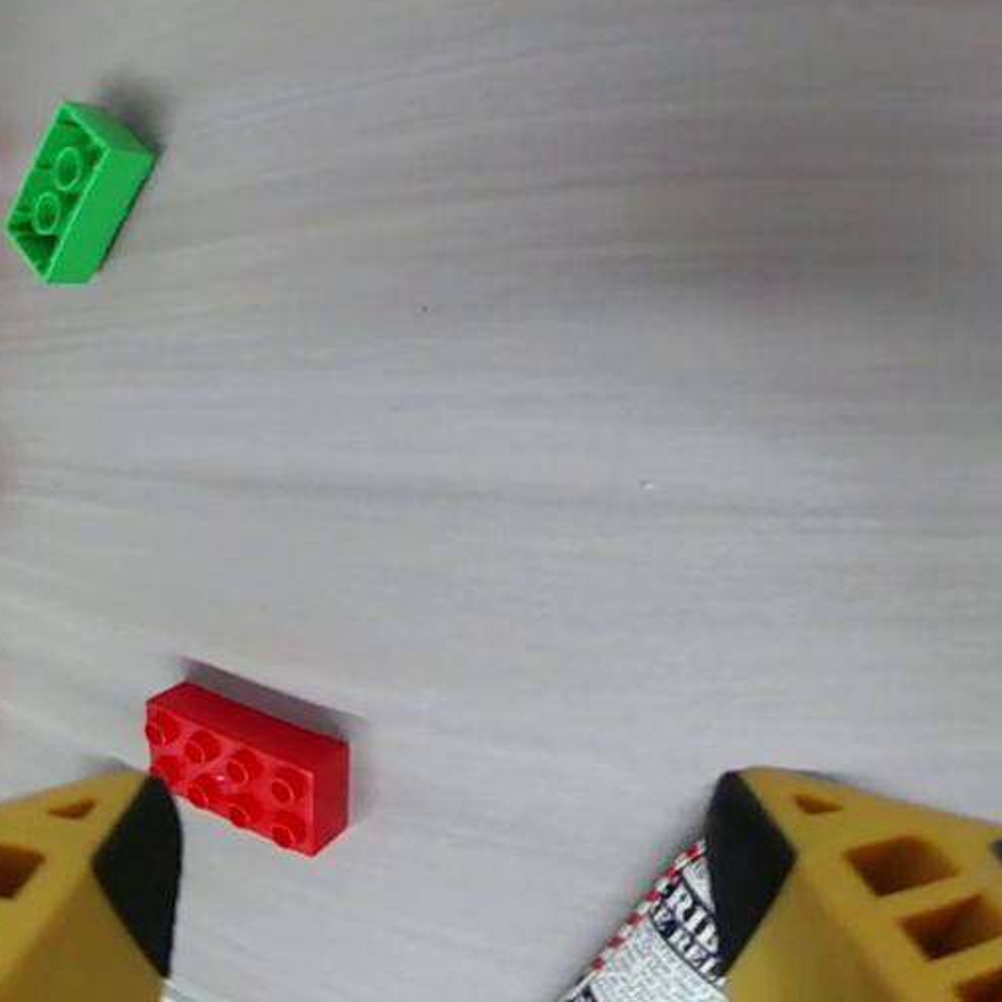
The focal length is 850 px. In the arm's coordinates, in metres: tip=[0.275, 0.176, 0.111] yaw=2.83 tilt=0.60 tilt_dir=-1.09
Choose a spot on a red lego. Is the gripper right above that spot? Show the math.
Red lego: at (249, 764)
Going straight down, the gripper lands at: (667, 599)
Offset right in the image: about -0.106 m
Offset up in the image: about -0.057 m
Image right, in the arm's axes = (cos(yaw), sin(yaw)) = (cos(2.83), sin(2.83)) = (-0.952, 0.307)
Image up, in the arm's axes = (-sin(yaw), cos(yaw)) = (-0.307, -0.952)
Move = offset right * image right + offset up * image up = -0.106 * (-0.952, 0.307) + (-0.057) * (-0.307, -0.952) = (0.118, 0.022) m
Goal = tip + move = (0.275, 0.176) + (0.118, 0.022) = (0.393, 0.198) m
Length of the move = sqrt(0.118^2 + 0.022^2) = 0.120 m
Lined up (within 0.02 m)? 0.120 >= 0.02, so no
